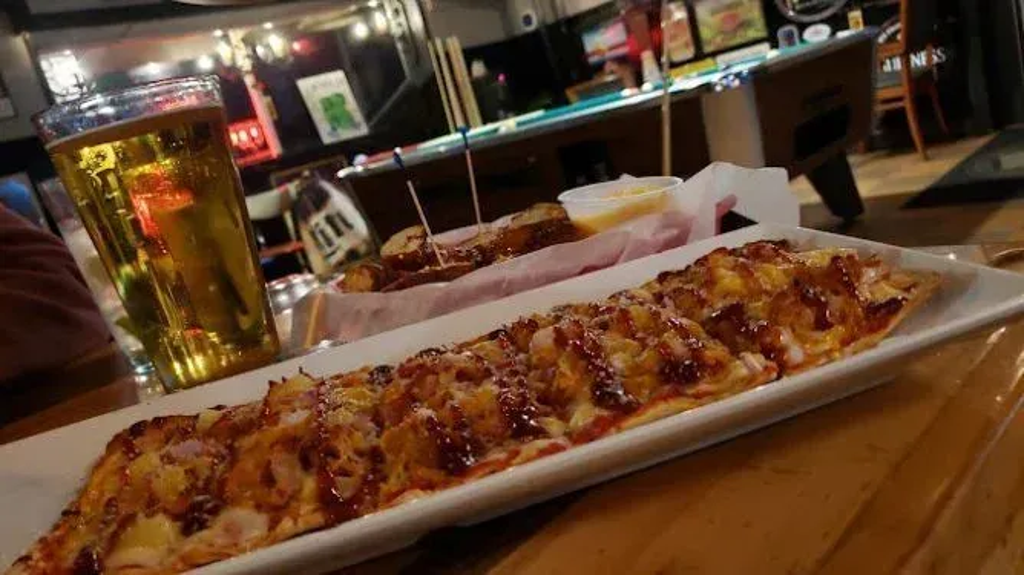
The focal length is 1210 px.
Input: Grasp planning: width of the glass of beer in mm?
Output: 75 millimetres.
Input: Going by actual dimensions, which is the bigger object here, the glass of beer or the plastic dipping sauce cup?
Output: The glass of beer.
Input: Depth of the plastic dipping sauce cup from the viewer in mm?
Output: 622 millimetres.
